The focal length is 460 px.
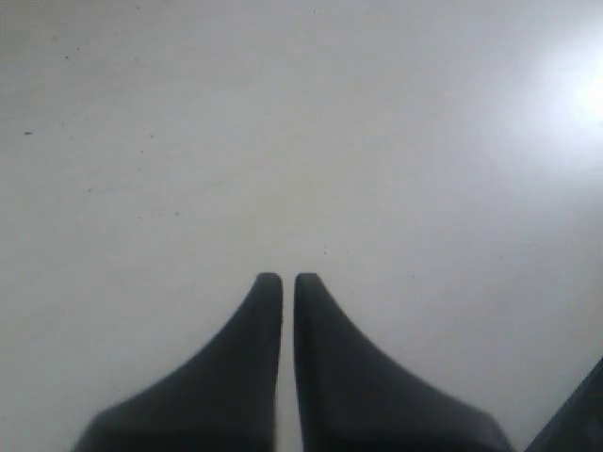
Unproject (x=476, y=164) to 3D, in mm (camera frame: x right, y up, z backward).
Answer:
(145, 34, -384)

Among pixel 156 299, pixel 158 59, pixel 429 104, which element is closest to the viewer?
pixel 156 299

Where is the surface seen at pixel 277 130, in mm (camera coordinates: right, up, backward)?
(-16, 53, -327)

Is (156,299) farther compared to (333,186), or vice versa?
(333,186)

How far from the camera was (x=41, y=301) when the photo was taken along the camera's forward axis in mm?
234

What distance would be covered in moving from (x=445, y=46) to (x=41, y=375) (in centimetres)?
39.8

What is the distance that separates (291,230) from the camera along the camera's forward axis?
0.980ft

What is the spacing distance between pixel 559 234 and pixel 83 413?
367 mm

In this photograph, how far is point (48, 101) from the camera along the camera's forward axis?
0.278 metres

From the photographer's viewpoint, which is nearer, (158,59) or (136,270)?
(136,270)

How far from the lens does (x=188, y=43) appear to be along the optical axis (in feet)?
1.081

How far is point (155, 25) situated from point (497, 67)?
312mm

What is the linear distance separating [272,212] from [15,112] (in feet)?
0.522

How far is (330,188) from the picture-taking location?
12.69 inches

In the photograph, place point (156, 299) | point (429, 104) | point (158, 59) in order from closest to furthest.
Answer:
point (156, 299), point (158, 59), point (429, 104)

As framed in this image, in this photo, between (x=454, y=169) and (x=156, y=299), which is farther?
(x=454, y=169)

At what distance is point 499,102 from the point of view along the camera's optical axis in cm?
42.5

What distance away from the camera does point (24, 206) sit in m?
0.249

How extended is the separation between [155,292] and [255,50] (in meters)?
0.194

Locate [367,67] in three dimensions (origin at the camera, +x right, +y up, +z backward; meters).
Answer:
(0.056, 0.114, -0.383)

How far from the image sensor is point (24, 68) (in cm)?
28.1

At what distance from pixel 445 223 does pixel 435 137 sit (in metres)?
0.076

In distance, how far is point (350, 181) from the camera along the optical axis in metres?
0.331
